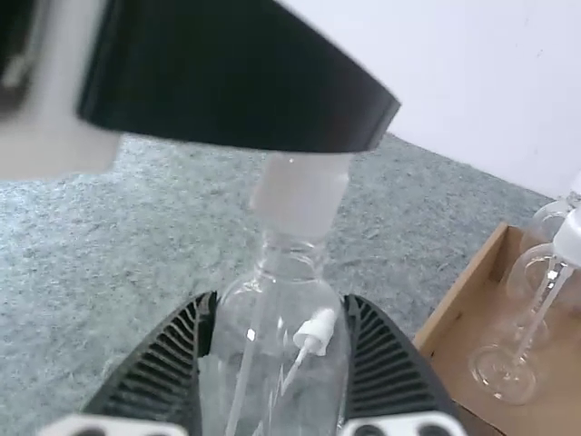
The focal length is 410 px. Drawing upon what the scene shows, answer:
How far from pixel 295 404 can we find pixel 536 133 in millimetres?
391

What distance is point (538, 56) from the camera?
0.383 m

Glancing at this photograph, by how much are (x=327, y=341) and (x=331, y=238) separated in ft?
0.780

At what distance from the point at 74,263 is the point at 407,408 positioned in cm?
29.3

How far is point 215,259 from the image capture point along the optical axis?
0.322 metres

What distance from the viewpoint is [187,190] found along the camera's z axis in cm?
38.7

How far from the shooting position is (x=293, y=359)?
119 millimetres

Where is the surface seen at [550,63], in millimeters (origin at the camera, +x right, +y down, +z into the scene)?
(233, -144, 380)

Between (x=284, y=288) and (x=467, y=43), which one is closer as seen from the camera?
(x=284, y=288)

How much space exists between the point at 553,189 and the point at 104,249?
0.418m

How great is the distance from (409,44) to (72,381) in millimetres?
438

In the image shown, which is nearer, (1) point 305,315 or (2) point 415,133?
(1) point 305,315

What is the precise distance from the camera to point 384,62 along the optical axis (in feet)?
1.566

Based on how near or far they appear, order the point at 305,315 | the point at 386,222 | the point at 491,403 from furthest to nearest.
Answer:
the point at 386,222 > the point at 491,403 > the point at 305,315

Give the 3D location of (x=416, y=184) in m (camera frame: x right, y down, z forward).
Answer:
(0.122, -0.035, 0.428)

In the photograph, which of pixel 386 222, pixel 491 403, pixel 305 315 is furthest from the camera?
pixel 386 222

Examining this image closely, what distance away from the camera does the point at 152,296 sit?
0.287 metres

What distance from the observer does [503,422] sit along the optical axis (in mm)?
235

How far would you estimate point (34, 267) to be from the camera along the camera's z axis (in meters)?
0.301

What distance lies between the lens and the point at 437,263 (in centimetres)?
33.7

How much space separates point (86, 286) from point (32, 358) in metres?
0.058

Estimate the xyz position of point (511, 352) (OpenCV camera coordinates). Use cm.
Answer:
(13.9, 8.8, 26.9)

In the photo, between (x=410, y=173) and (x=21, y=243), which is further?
(x=410, y=173)
